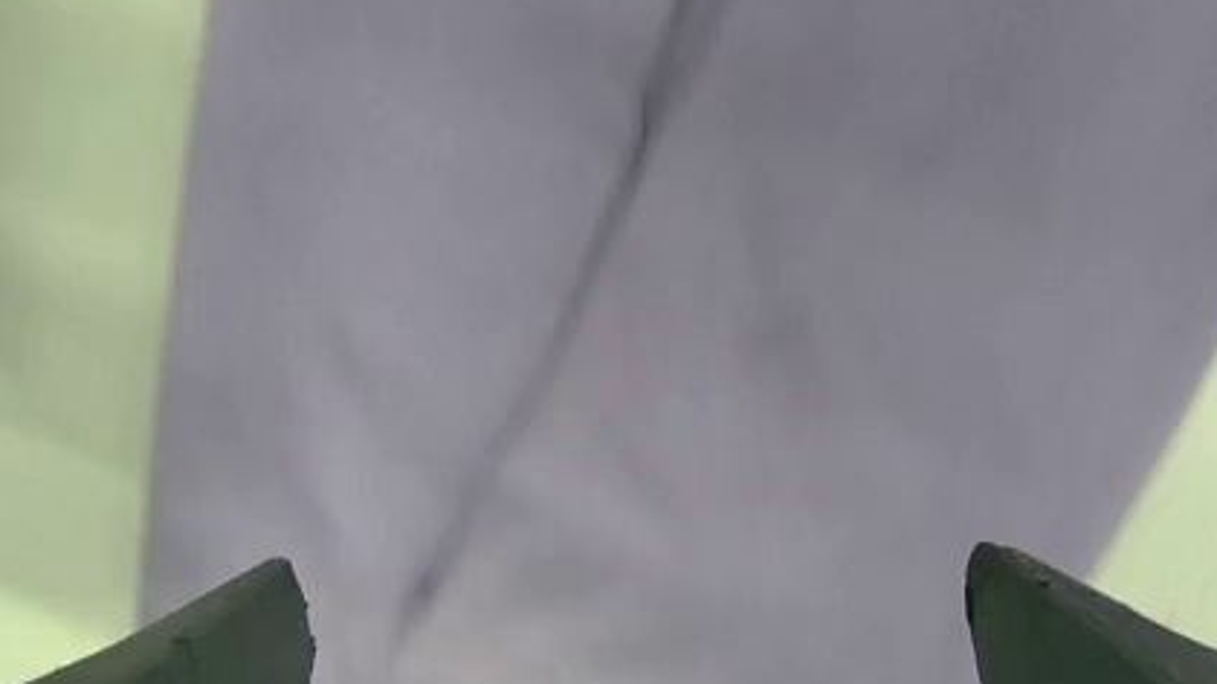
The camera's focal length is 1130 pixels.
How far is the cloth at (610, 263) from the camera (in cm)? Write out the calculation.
True span ≈ 23.6 cm
Edges: (187, 209), (1216, 341)
Span in the image = √((1216 − 187)² + (341 − 209)²) = 1037 px
Distance = focal length × true span / span in the image = 1130 × 23.6 / 1037 = 25.7 cm
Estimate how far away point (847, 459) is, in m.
0.27
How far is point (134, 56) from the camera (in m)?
0.26
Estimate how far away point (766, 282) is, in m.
0.25
